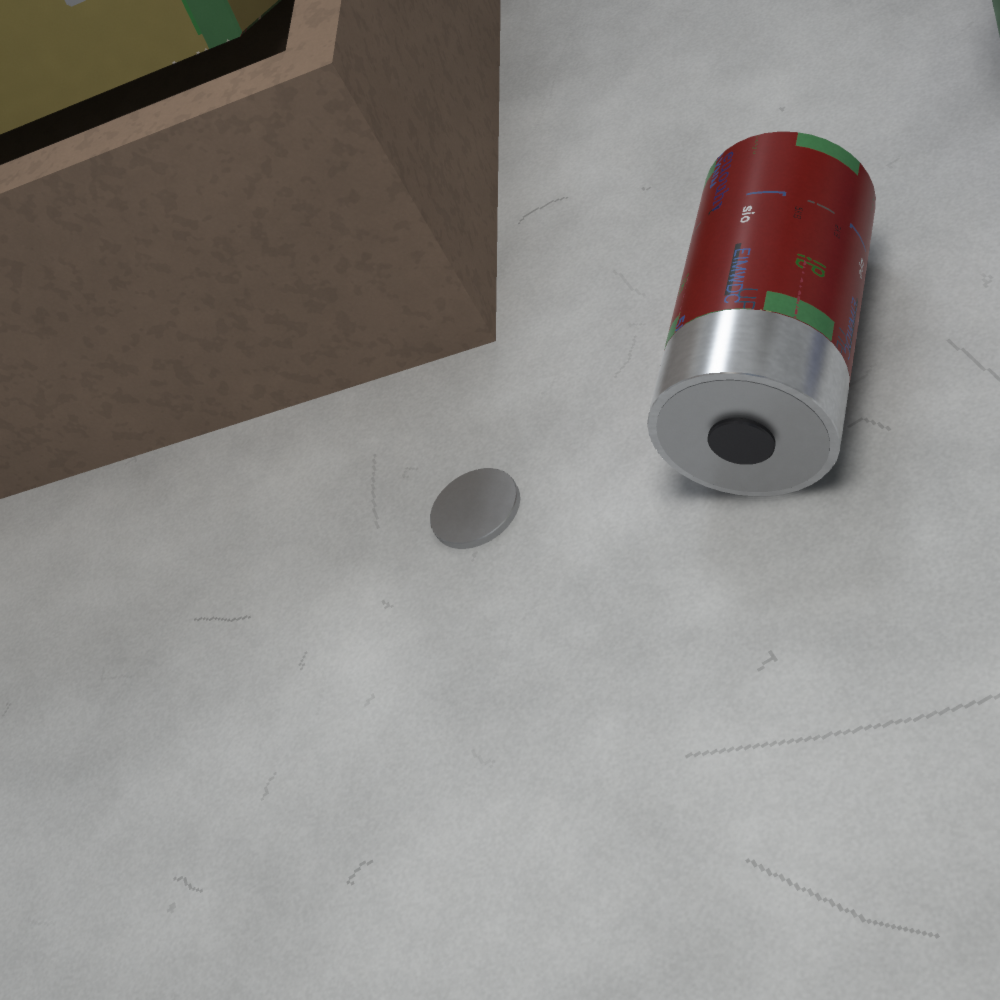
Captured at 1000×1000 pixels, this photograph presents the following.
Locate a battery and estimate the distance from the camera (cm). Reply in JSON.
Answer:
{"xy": [766, 318], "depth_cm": 25.3}

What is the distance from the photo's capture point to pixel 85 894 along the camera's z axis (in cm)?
27.7

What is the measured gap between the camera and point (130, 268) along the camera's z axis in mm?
315

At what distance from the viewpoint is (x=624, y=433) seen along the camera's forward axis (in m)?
0.29

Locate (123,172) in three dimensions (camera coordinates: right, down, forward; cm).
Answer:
(-7.4, -6.4, 29.7)

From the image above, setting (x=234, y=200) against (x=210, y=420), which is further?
(x=210, y=420)

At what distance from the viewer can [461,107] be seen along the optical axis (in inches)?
13.93

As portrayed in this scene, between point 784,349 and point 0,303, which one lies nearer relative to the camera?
point 784,349

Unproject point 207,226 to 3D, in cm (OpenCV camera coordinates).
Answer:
(-5.9, -5.5, 30.6)

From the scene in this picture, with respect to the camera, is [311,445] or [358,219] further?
[311,445]

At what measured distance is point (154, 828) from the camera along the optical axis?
281 mm

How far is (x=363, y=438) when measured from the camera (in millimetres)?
327

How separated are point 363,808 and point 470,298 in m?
0.11

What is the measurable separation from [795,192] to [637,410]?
0.05 meters

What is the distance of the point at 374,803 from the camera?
26.3 cm

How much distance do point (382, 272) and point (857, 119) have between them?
108mm

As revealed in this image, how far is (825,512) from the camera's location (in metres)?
0.26

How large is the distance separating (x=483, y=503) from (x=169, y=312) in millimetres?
84
